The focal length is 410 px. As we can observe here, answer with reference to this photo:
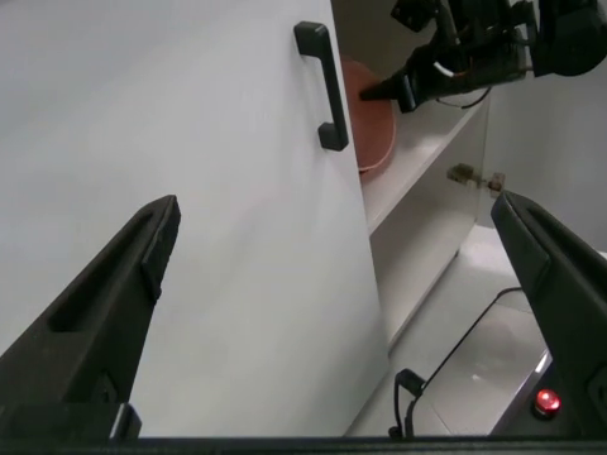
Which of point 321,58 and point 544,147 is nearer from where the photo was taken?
point 321,58

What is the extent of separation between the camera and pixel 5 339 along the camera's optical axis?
19.0 centimetres

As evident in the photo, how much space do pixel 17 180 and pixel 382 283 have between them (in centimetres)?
64.3

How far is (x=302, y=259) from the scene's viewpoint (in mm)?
347

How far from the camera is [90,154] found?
19.1 cm

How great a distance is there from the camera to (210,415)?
318 millimetres

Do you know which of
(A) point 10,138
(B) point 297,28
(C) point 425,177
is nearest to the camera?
(A) point 10,138

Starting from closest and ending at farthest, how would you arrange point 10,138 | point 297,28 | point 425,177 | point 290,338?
point 10,138, point 297,28, point 290,338, point 425,177

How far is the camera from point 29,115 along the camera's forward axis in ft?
0.554

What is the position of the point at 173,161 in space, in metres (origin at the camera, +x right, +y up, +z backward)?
(-0.069, 0.036, -0.225)

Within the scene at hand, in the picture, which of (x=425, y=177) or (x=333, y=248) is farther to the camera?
(x=425, y=177)

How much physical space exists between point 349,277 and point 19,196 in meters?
0.307

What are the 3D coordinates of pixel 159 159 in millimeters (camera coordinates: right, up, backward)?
(-74, 35, -219)

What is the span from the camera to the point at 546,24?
0.395 m

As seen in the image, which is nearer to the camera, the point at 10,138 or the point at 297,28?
the point at 10,138

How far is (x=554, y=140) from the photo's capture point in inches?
25.11

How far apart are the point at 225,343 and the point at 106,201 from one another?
14.5 cm

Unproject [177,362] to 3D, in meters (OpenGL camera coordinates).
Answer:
(-0.083, -0.089, -0.275)

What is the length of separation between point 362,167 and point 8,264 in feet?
1.362

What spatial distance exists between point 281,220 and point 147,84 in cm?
13.9

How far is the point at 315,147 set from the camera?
1.032ft

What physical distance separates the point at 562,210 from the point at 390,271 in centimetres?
31.2

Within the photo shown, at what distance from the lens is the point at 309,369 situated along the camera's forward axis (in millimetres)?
417
